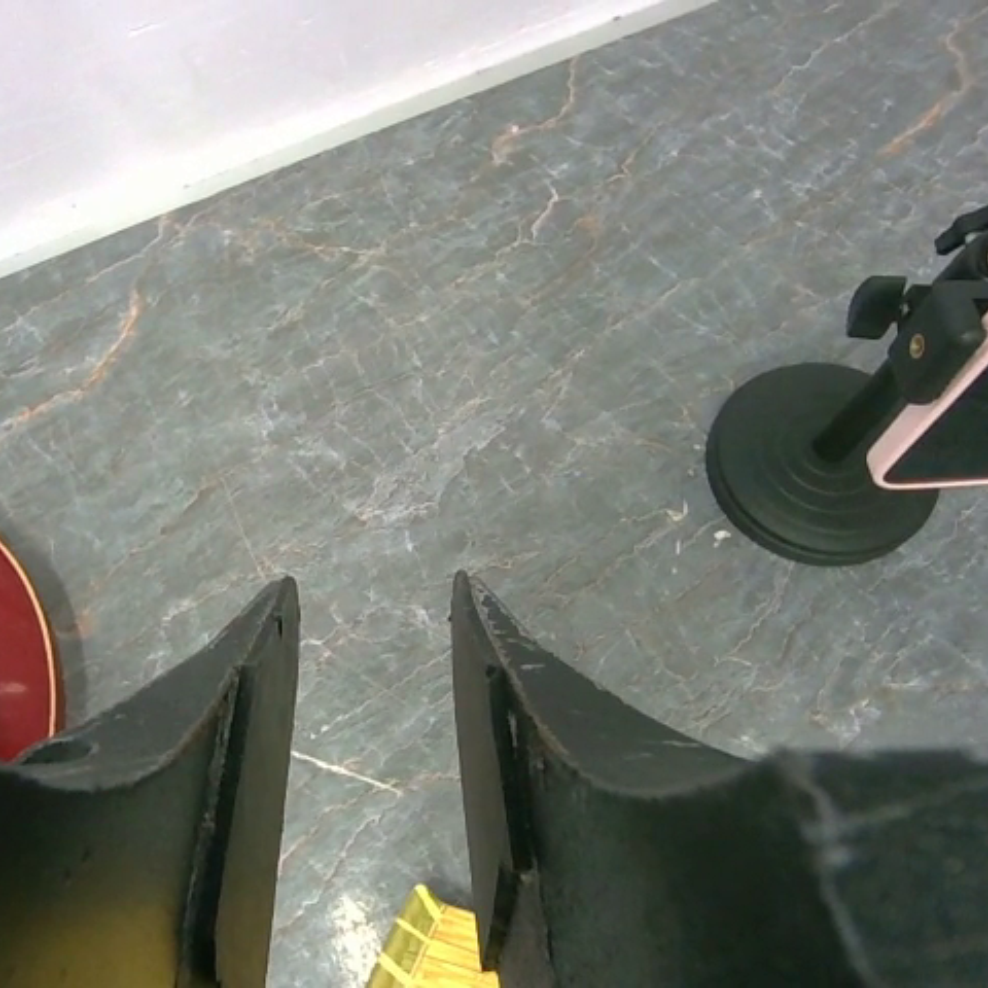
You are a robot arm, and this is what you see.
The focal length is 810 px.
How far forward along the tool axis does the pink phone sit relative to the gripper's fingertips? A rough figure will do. 112mm.
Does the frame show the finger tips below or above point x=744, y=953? Above.
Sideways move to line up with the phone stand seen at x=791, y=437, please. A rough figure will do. Right 213mm.
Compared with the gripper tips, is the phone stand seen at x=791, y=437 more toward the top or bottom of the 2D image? Top.
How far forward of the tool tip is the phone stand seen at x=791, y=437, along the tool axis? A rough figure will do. 208mm.
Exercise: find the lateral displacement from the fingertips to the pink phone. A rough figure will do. Right 211mm.
